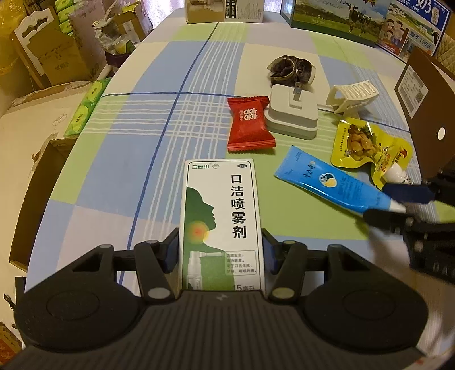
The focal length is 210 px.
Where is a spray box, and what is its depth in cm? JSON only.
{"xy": [220, 256], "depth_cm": 13.0}
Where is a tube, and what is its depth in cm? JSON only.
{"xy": [301, 168], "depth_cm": 20.3}
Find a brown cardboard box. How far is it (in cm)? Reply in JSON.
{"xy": [133, 22], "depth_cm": 69.3}
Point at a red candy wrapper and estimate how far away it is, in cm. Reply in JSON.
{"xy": [248, 134], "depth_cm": 20.7}
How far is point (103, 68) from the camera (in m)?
0.892
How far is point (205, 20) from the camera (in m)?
0.394
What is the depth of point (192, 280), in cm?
12.1
